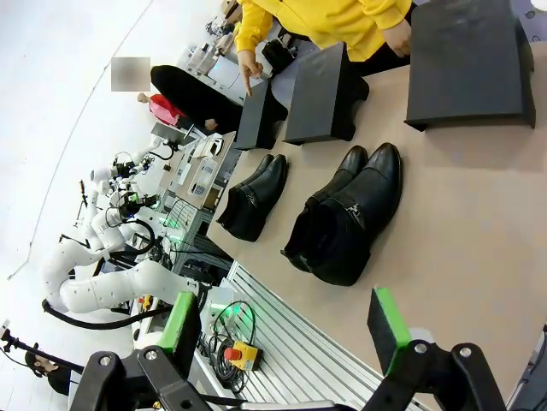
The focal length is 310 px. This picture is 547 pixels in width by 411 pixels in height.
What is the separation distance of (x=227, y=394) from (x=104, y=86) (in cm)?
490.0

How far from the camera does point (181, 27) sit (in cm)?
425.6

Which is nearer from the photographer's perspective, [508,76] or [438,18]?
[508,76]

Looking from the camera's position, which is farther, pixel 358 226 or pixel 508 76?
pixel 358 226

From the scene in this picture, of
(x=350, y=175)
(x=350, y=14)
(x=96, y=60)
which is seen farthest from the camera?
(x=96, y=60)

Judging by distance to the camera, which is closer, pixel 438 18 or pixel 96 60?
pixel 438 18

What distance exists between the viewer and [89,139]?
4.379 meters

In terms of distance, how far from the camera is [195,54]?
14.271 feet

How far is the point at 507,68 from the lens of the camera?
0.303 m

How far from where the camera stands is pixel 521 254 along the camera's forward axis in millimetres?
292

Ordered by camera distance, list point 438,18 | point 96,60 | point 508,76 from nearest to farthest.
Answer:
point 508,76 → point 438,18 → point 96,60

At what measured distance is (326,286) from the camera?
22.53 inches

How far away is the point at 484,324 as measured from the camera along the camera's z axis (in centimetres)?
30.2

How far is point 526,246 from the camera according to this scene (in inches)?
11.44

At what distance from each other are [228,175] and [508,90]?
6.419 ft

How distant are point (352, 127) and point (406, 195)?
0.852 feet

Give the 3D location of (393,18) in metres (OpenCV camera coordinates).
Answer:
(0.298, -0.481, 0.632)

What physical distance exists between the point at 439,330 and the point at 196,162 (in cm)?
246.0

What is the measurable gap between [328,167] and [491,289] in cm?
47.9

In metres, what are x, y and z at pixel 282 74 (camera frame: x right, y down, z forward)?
(0.104, -1.755, 3.721)

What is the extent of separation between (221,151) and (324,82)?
1.531 metres

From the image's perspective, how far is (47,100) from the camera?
3.824 meters

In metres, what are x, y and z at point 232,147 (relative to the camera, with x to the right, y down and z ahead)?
(-0.288, -0.432, 2.073)
